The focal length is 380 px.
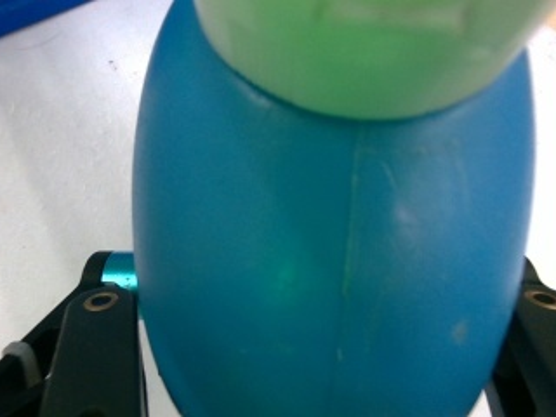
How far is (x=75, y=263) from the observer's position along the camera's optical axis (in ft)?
0.654

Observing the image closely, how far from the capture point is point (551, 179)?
0.237 metres

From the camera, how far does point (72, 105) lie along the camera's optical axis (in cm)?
24.1

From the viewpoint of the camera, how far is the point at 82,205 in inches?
8.39

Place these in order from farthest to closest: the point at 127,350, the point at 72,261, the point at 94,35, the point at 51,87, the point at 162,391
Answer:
the point at 94,35 > the point at 51,87 > the point at 72,261 > the point at 162,391 > the point at 127,350

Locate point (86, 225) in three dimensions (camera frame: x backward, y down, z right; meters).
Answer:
(-0.209, 0.009, -0.109)

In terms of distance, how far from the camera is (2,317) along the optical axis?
18.6cm

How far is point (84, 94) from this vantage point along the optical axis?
0.244m

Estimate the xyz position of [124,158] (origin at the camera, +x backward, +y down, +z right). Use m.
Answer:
(-0.227, -0.030, -0.095)

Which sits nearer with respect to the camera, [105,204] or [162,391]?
[162,391]

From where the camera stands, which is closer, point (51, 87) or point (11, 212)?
point (11, 212)

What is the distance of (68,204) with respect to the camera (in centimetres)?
21.3

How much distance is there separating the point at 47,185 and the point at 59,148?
0.084 ft

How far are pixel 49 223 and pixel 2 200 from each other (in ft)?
0.112

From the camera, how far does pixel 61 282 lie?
0.195 meters

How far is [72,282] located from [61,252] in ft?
0.061
